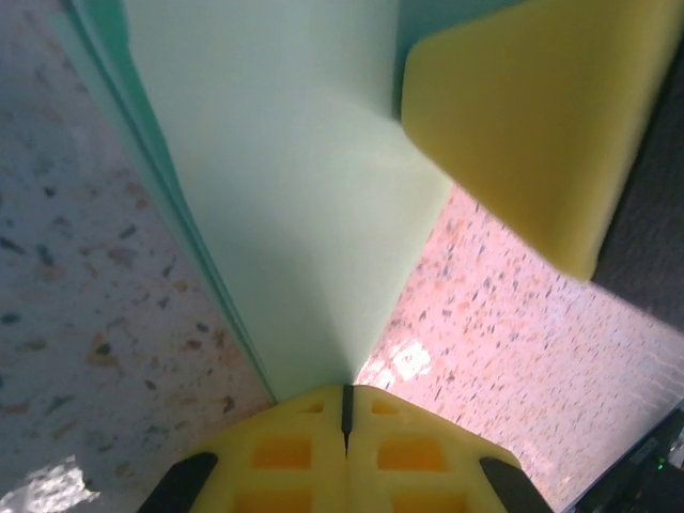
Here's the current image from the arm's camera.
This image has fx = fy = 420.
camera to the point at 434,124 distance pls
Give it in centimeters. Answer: Roughly 6.4 cm.
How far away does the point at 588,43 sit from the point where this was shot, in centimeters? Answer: The point at 588,43 sits about 4.2 cm away.
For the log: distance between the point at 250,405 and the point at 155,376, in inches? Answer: Estimated: 0.8 in.
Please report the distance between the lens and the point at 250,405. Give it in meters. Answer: That's 0.079 m.
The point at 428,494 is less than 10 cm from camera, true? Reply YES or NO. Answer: YES.
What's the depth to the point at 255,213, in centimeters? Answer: Estimated at 6.4 cm.
